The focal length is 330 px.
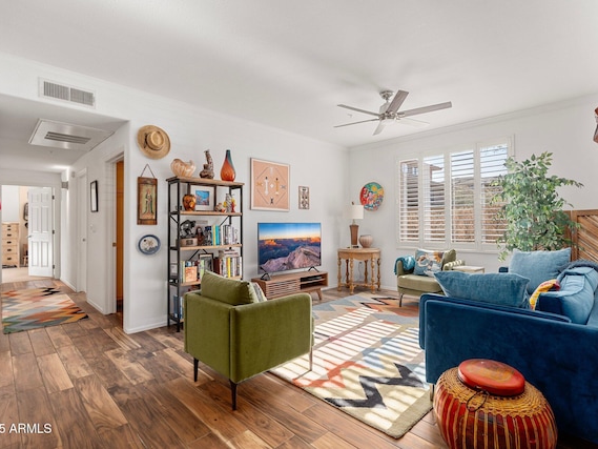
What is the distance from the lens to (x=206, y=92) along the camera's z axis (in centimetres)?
375

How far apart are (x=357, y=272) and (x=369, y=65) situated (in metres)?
4.02

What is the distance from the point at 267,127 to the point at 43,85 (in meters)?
2.63

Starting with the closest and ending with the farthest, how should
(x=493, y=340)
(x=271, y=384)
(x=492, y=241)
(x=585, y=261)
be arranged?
(x=493, y=340) → (x=271, y=384) → (x=585, y=261) → (x=492, y=241)

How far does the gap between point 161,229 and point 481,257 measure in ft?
14.1

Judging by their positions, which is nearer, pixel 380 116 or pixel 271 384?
pixel 271 384

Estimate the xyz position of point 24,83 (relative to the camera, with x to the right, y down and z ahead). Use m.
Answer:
(-2.43, -1.25, 3.08)

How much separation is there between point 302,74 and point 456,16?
1.43m

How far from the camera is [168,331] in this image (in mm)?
3725

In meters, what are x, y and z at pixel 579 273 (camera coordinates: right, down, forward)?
(2.19, 0.39, 2.52)

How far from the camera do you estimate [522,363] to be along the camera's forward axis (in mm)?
1703

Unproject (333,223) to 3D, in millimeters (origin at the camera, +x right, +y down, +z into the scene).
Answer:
(649, -19, 6143)

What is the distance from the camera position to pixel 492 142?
15.1 ft

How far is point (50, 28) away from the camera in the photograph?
2.58 m

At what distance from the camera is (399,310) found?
14.6 feet

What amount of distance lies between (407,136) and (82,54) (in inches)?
176

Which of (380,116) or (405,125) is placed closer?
(380,116)

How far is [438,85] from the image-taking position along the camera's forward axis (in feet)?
11.5

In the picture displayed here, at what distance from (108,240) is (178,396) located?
2.99m

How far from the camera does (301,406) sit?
2.16 m

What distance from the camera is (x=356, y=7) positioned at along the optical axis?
228cm

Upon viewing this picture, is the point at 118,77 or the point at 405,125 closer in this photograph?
the point at 118,77

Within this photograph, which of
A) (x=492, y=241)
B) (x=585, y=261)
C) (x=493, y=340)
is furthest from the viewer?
(x=492, y=241)
